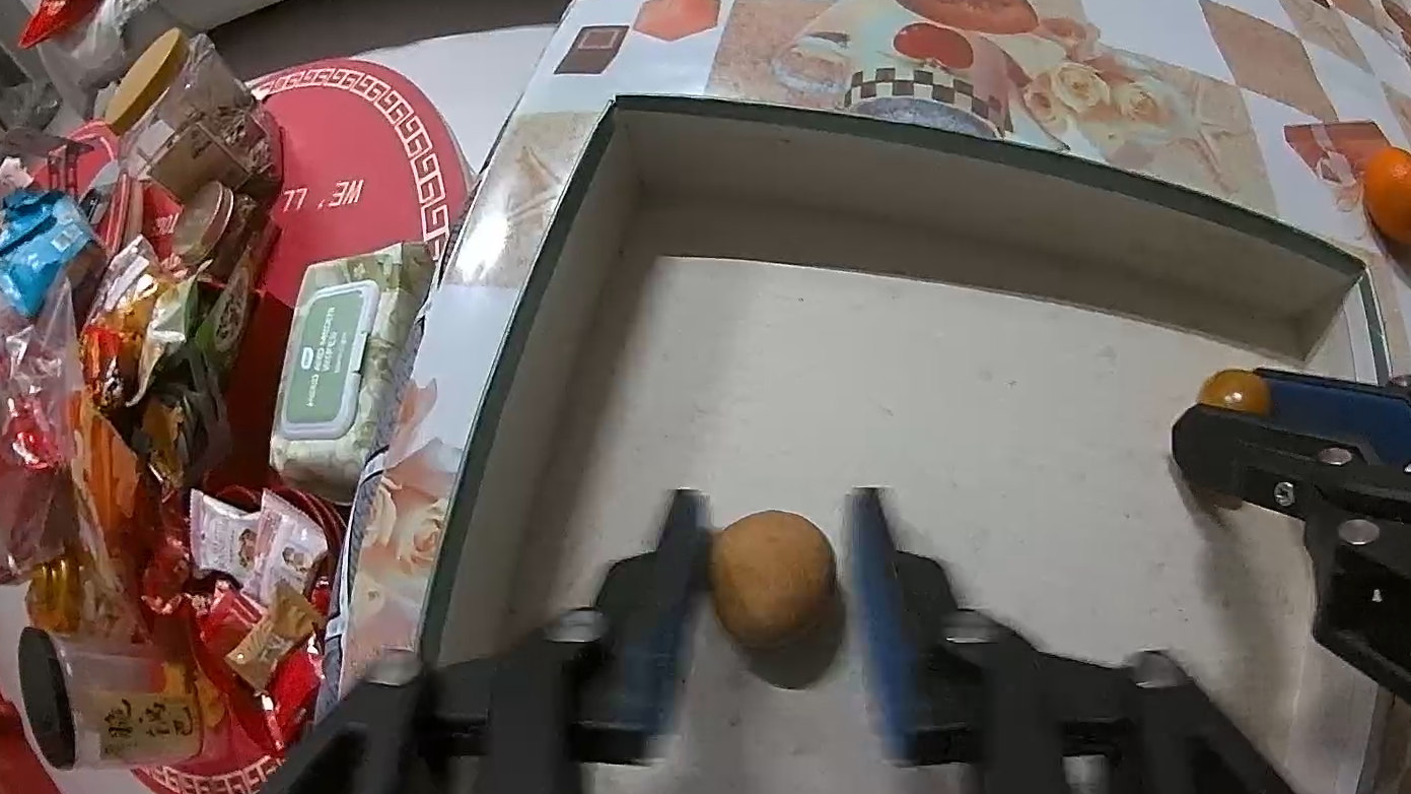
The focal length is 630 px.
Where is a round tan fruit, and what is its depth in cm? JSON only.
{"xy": [773, 557], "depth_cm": 10.7}
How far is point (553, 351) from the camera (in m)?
0.132
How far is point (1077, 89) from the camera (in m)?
0.181
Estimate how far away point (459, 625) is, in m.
0.102
